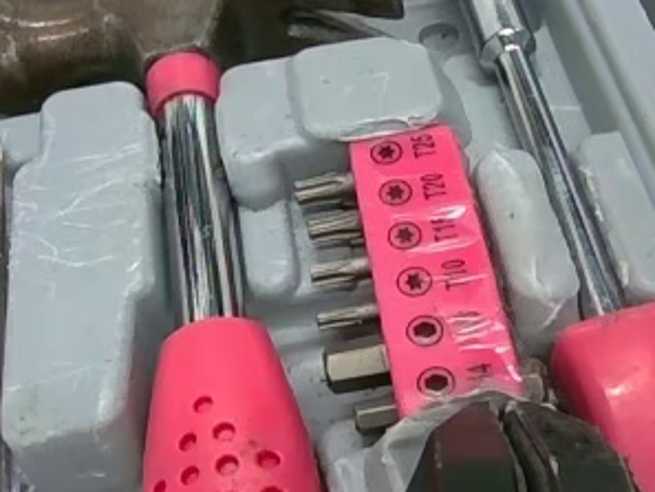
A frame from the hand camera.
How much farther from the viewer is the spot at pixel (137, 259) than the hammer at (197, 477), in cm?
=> 2.1
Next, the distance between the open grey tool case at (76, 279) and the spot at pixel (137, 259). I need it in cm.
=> 0.8
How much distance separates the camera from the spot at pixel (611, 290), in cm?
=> 11.0
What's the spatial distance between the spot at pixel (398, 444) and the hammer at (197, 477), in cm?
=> 2.3
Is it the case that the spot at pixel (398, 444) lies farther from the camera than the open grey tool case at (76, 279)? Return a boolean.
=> false
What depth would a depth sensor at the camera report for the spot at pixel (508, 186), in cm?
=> 11.8
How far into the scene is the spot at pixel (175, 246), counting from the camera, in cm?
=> 12.3
